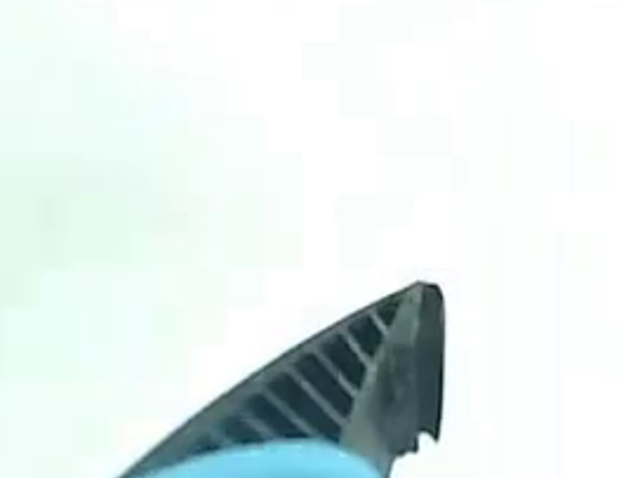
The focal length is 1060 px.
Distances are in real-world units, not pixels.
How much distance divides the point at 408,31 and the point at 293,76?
3.9cm

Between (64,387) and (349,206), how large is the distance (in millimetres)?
87

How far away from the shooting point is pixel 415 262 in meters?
0.302

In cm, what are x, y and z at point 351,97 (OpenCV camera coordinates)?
(1.0, -4.3, 32.2)

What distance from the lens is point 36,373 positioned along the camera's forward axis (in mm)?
295

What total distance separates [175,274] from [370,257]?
0.053 meters

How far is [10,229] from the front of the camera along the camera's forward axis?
309 millimetres

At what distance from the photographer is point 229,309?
299 mm

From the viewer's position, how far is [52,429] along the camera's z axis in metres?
0.290

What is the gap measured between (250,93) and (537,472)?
138mm

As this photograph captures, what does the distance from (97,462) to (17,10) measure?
13.7 centimetres

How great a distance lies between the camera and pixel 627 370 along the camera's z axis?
0.948 feet

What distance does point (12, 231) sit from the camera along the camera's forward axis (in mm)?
309

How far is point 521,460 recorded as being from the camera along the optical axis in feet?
0.925

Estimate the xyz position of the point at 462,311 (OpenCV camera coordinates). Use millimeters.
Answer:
(40, 21, 297)

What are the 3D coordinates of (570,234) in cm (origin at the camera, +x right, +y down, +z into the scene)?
(7.3, -0.1, 30.4)

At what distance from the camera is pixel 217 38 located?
0.330 meters

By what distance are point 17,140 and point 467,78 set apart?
130mm
